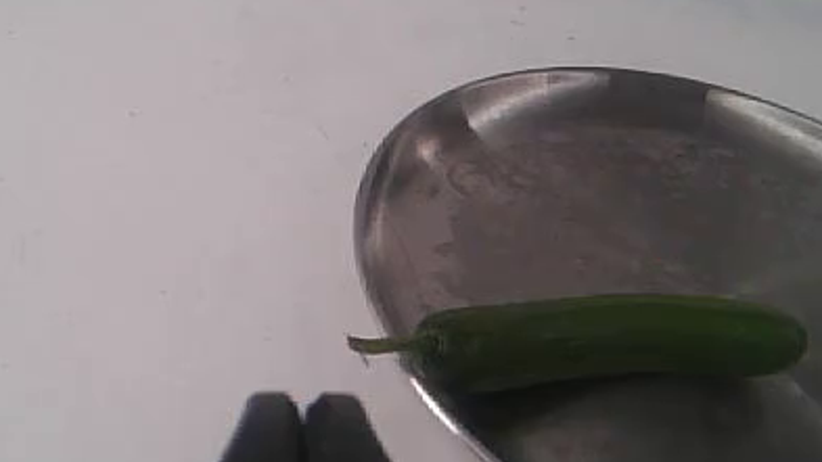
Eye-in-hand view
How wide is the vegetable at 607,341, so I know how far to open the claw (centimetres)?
My estimate is 2.5 cm.
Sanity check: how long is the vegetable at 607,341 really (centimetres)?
13.3 cm, roughly.
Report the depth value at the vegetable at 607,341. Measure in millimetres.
301 mm or so.
